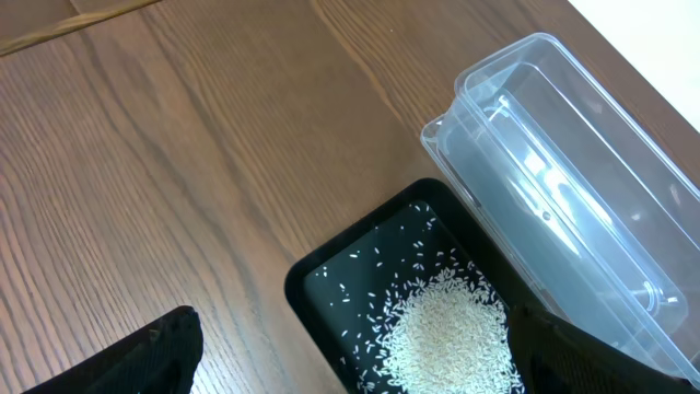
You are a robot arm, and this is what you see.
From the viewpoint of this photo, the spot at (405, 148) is 402 mm away.
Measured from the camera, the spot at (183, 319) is 88 mm away.
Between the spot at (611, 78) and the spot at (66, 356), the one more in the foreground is the spot at (66, 356).
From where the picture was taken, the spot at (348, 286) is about 343 mm away.
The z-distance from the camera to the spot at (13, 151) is 346 mm.
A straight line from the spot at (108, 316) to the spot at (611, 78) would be 654 mm long.
